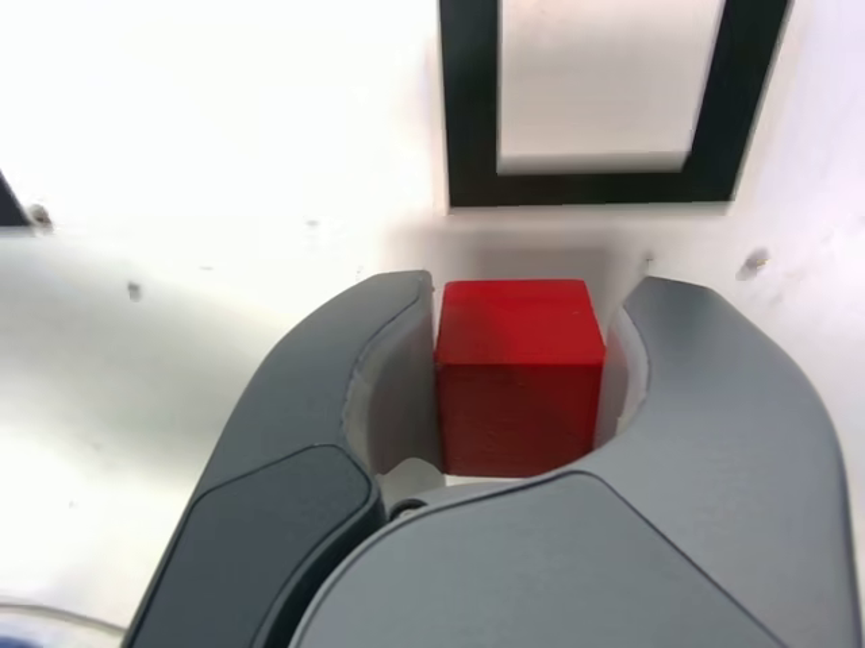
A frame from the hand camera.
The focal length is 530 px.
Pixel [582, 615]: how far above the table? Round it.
15 cm
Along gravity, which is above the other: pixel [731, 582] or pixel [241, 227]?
pixel [731, 582]
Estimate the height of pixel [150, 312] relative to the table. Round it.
0 cm
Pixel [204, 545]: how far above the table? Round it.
14 cm
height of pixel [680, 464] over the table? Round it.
13 cm
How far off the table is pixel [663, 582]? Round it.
15 cm
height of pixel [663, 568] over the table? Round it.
15 cm
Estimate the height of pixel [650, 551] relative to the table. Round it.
14 cm
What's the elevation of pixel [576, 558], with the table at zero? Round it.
15 cm
